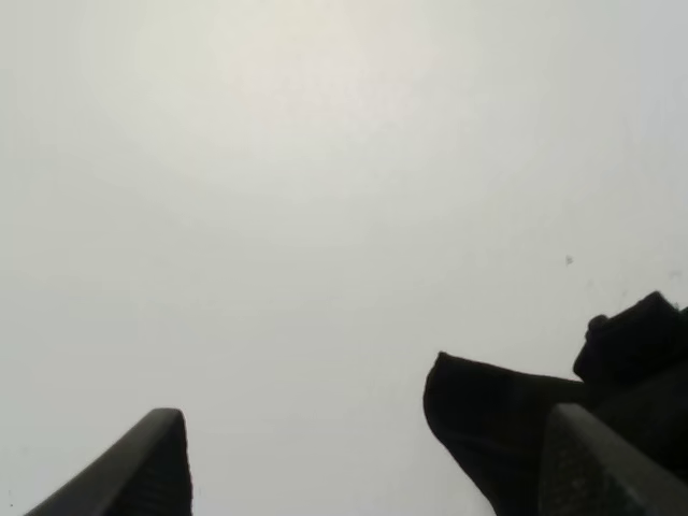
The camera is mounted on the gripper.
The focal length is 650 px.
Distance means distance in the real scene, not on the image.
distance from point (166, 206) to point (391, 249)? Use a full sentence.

The segment joining point (166, 206) and point (391, 249) has a length of 10.3 centimeters.

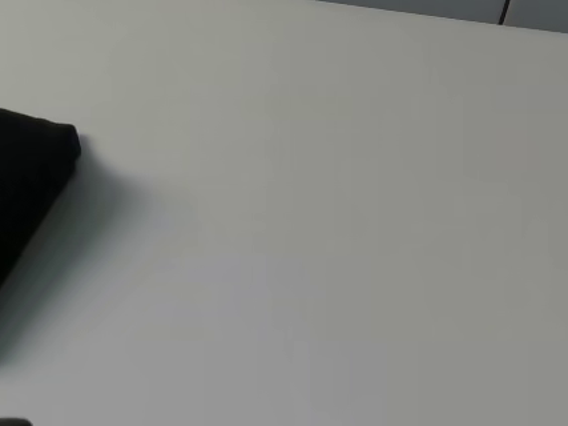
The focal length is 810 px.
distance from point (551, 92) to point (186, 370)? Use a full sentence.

The segment joining point (551, 92) and point (186, 370) has a length of 34.4 centimeters.

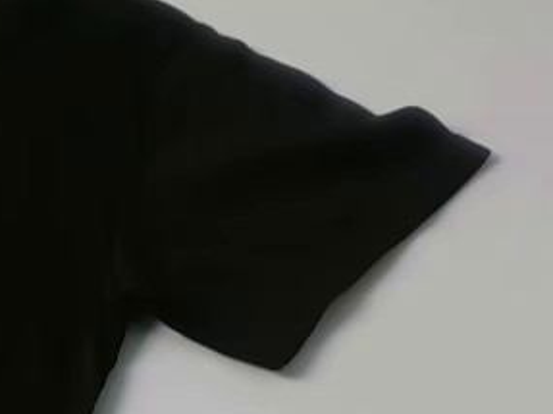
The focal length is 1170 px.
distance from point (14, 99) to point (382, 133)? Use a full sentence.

The segment joining point (14, 99) and point (382, 133) has a length of 17.3 centimeters.

